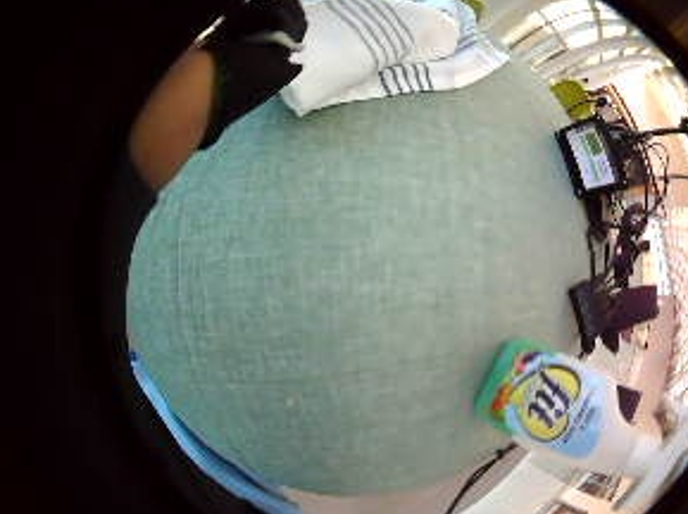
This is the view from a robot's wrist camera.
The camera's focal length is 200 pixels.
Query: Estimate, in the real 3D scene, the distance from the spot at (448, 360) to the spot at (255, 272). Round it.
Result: ~14 cm
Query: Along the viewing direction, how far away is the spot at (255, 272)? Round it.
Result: ~12 cm
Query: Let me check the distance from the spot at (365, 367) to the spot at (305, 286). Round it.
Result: ~6 cm
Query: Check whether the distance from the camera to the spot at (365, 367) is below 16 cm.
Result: yes
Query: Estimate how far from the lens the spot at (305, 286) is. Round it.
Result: ~12 cm
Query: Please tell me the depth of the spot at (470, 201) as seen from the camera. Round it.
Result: ~12 cm
